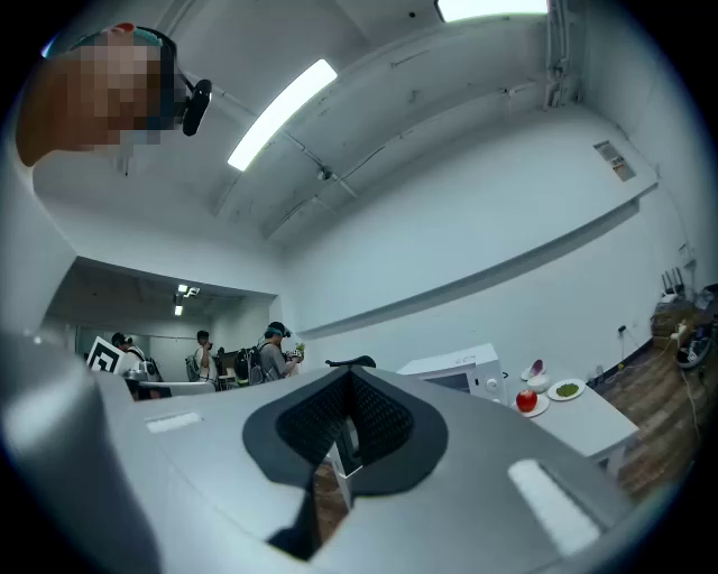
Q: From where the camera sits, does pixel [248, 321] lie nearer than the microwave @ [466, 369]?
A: nope
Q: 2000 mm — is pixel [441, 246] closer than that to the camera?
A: yep
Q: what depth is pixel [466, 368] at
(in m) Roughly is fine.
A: 0.50 m
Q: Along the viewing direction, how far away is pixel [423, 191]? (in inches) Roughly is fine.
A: 66 in
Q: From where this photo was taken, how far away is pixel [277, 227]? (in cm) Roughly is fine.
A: 249 cm
